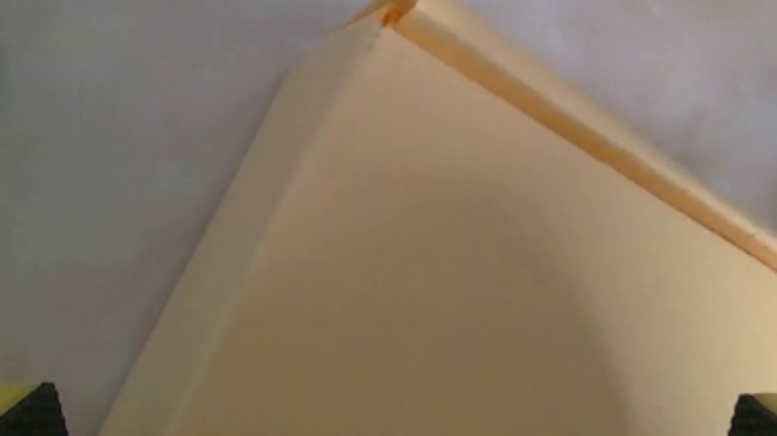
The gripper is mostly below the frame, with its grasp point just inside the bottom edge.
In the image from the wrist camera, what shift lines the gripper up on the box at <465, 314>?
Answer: 8 millimetres right and 9 millimetres up
